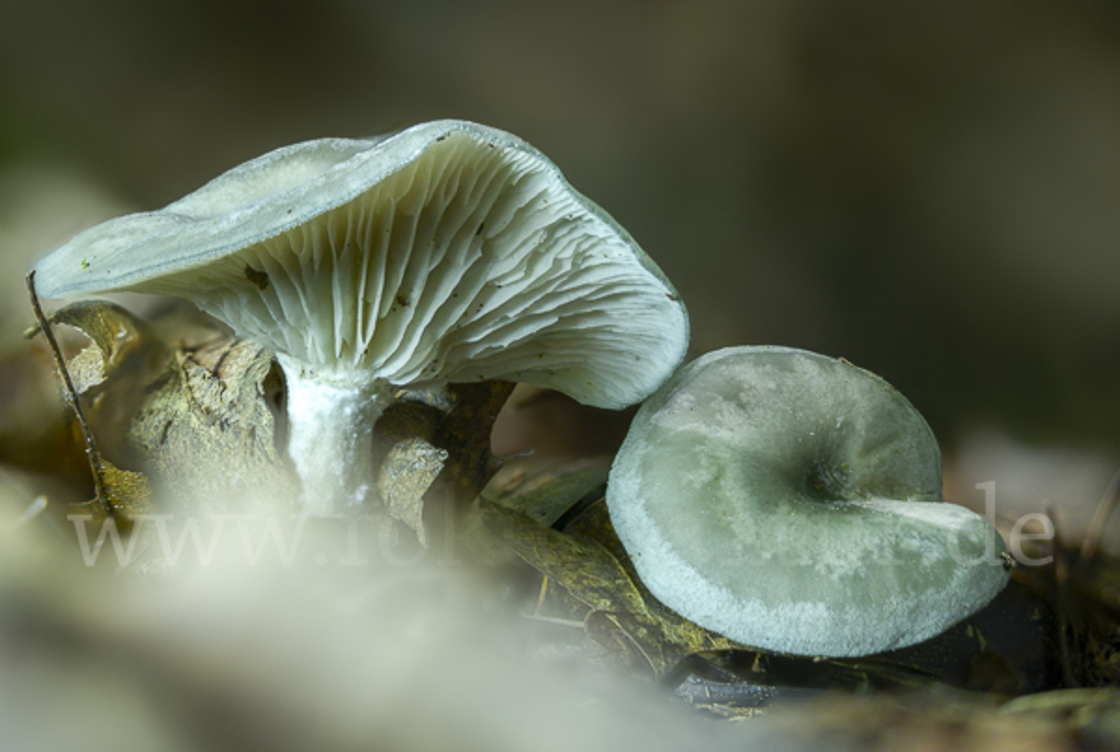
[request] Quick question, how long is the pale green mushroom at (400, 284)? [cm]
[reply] 5.1 cm.
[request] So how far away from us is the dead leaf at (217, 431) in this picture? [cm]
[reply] 6.8 cm.
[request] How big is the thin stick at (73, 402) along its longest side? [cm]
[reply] 2.0 cm.
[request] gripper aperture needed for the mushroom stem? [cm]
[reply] 0.8 cm.
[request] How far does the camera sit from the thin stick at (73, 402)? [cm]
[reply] 6.2 cm.
